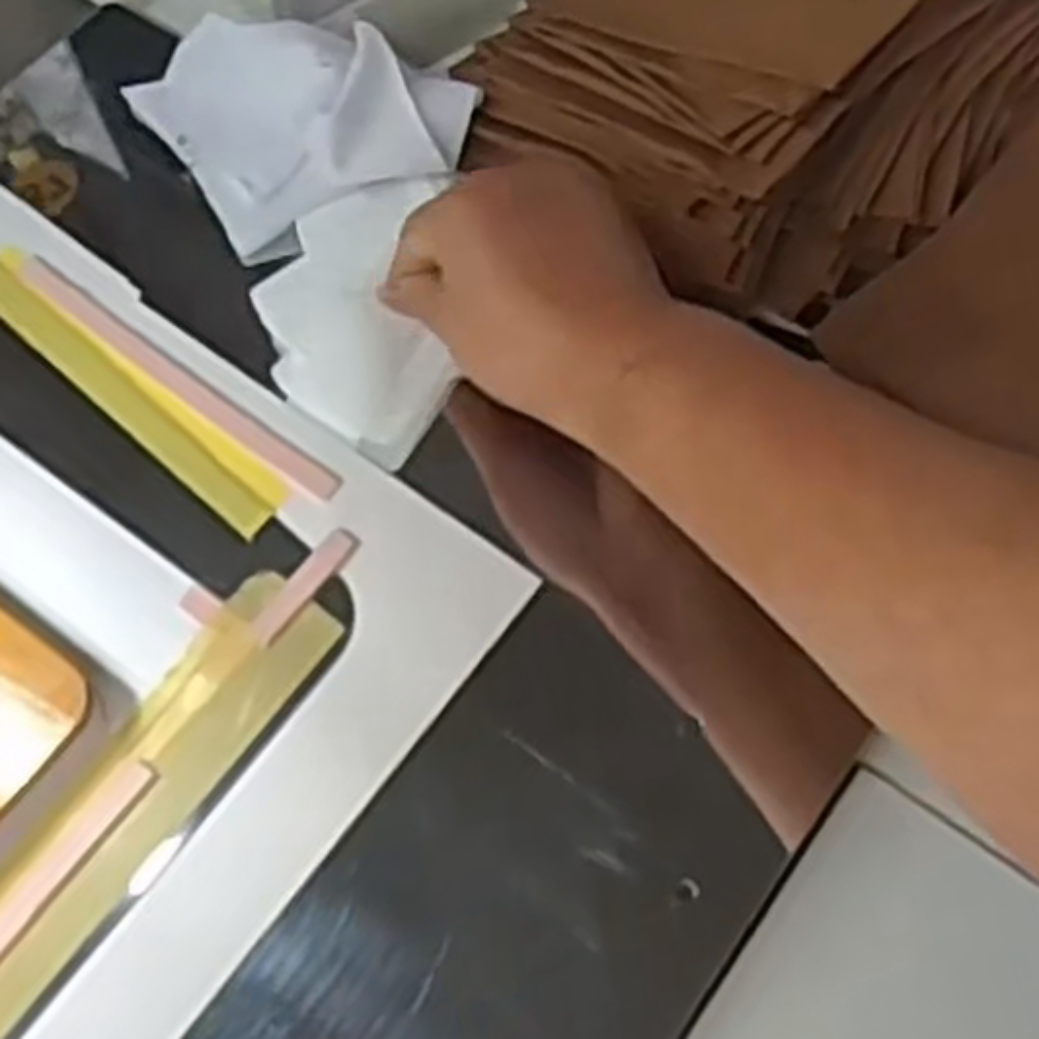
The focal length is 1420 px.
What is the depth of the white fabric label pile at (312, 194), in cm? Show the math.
Edges: (205, 17), (425, 435)
Physical span ≈ 18.4 cm
Span in pixels = √((425 - 205)² + (435 - 17)²) = 472 px
Distance from the camera = focal length · physical span / span in pixels = 1420 · 18.4 / 472 = 55.4 cm
